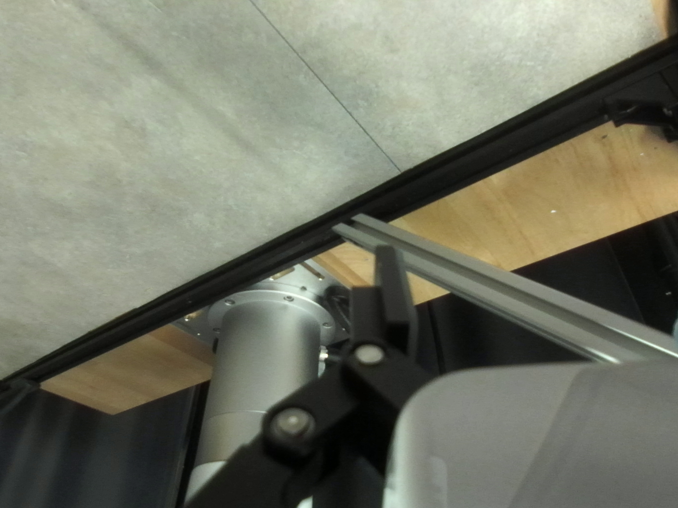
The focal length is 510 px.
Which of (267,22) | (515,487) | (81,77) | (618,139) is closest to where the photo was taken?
(515,487)

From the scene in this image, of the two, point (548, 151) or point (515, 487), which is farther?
point (548, 151)

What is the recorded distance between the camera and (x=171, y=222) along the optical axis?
1.310 ft

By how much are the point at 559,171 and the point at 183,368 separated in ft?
1.479

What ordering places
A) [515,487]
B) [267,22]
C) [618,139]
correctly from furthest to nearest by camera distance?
1. [618,139]
2. [267,22]
3. [515,487]

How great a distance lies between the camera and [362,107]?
0.312 m

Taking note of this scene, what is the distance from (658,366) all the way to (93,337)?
542 millimetres

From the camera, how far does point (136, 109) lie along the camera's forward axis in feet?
1.041

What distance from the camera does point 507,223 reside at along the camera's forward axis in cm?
39.5

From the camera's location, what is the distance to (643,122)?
0.285 metres

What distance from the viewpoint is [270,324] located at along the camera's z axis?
45.1 cm

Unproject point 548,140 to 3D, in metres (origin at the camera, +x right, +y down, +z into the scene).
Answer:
(0.127, -0.069, 0.314)

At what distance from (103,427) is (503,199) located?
2.140 ft

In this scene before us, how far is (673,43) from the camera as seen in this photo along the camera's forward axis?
0.891ft

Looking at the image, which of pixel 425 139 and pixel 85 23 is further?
pixel 425 139

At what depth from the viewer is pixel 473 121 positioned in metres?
0.318

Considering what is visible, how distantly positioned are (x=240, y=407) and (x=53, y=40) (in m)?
0.283

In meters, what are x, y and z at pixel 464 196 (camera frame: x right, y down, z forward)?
(0.091, -0.042, 0.374)

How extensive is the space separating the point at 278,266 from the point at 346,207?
7.8cm

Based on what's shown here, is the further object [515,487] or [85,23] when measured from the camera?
[85,23]

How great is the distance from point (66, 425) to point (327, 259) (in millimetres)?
502

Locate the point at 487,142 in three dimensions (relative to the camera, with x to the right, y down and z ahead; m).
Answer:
(0.094, -0.071, 0.326)

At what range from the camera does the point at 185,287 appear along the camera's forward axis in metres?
0.460
